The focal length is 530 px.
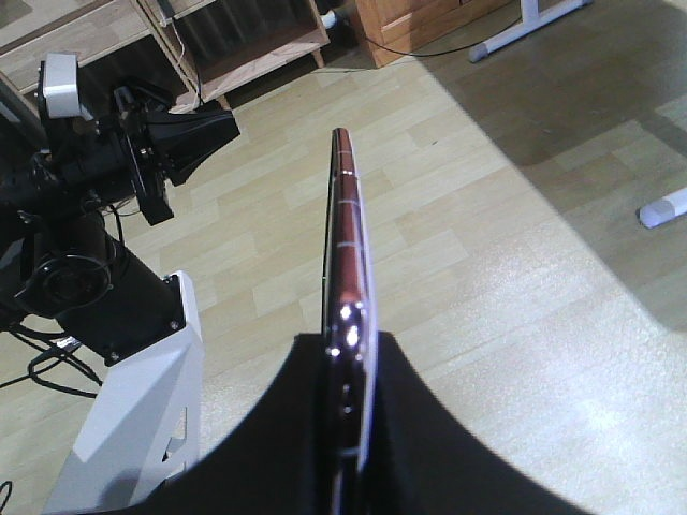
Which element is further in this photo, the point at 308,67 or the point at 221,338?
the point at 308,67

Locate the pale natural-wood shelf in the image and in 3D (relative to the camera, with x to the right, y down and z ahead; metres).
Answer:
[267,62], at (-0.324, -0.756, 2.276)

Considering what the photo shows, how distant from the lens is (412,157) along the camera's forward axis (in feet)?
5.794

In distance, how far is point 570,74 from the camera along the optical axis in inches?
69.17

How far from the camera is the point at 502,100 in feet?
5.865

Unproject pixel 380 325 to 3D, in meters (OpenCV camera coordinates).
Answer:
(0.097, 0.229, 1.397)

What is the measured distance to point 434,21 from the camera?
2107mm

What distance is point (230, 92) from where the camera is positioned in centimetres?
242.7

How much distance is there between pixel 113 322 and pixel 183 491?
465mm

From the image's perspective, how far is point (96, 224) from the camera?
0.463m

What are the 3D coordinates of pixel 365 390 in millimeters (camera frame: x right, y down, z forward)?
(4, 26, 90)

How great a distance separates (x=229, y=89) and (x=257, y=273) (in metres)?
0.982

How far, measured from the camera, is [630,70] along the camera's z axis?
1.679 m

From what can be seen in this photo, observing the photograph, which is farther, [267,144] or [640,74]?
[267,144]

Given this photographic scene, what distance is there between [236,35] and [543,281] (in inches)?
71.98

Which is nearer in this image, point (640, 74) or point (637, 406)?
point (637, 406)

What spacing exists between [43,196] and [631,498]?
1.087 metres

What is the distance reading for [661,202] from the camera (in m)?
1.305
